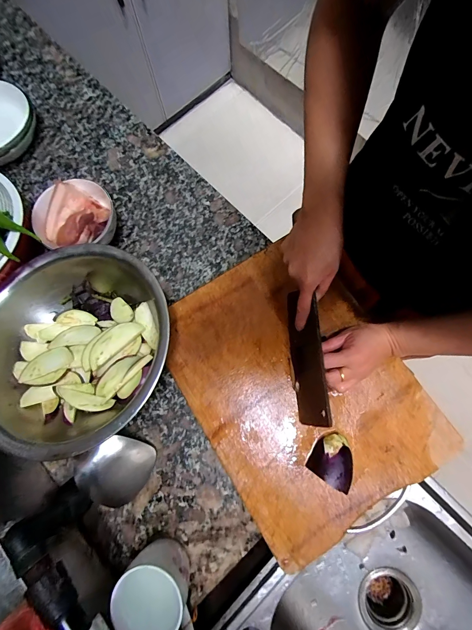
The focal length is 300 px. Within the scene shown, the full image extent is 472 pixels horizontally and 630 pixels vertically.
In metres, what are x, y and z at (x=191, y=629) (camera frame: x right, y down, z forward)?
(-0.053, 0.371, 0.354)

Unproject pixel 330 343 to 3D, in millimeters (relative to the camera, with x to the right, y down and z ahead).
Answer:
(130, 39, 414)

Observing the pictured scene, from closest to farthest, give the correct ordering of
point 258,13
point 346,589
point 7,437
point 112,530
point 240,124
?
1. point 7,437
2. point 112,530
3. point 346,589
4. point 258,13
5. point 240,124

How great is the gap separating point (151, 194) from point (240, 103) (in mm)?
1349

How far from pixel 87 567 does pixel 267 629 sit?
24.9 centimetres

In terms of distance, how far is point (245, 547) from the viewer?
1.326 ft

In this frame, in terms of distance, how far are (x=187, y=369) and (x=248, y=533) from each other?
237mm

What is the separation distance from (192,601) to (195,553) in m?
0.054

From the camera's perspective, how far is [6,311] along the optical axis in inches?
16.92

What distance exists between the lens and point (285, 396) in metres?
0.431

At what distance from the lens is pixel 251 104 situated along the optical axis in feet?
5.194

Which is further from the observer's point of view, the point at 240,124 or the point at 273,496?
the point at 240,124

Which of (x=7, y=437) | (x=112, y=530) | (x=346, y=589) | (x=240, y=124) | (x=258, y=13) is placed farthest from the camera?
(x=240, y=124)

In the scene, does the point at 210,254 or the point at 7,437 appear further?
the point at 210,254

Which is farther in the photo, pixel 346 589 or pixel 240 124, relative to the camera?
pixel 240 124

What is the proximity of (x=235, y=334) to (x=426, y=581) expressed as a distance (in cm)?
58.0

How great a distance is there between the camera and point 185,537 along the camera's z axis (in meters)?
0.410

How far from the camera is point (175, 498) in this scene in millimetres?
422

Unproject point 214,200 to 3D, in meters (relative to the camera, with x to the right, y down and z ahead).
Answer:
(-0.037, -0.201, 0.529)

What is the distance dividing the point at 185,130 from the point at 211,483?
164.9 cm

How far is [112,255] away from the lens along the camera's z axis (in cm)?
42.9

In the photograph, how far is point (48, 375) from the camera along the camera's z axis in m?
0.429

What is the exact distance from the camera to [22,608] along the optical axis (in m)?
0.294
